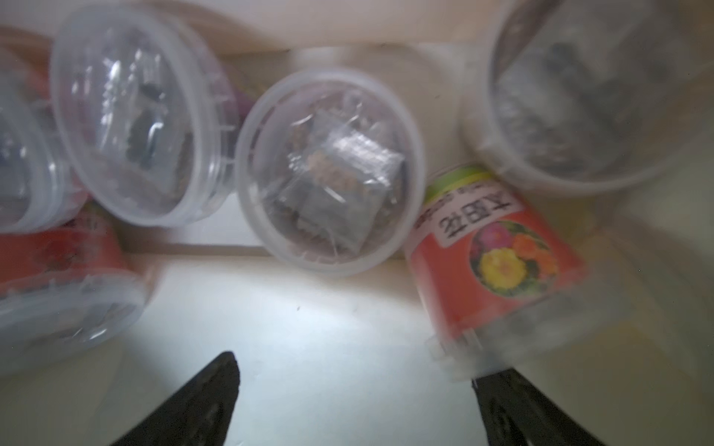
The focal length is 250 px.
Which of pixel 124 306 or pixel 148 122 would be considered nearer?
pixel 148 122

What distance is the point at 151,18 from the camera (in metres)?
0.075

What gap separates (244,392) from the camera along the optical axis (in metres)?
0.161

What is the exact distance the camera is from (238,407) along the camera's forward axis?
16.2 cm

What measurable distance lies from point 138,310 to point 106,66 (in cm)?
13.4

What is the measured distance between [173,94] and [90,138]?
36 millimetres

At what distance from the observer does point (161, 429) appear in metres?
0.061

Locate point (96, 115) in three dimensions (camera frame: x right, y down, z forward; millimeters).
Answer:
(-91, -35, 88)

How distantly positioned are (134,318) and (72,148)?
11.7cm

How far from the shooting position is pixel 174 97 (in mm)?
83

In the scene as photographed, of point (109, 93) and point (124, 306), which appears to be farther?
point (124, 306)

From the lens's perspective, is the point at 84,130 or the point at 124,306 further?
the point at 124,306

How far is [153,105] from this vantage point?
0.086 metres

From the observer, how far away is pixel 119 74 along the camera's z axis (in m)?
0.085

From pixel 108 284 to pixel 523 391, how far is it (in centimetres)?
18.2

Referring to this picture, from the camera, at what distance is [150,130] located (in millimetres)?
89

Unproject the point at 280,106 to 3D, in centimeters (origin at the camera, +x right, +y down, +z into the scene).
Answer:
(-2.6, -3.7, 8.6)

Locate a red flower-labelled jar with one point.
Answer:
[494, 255]
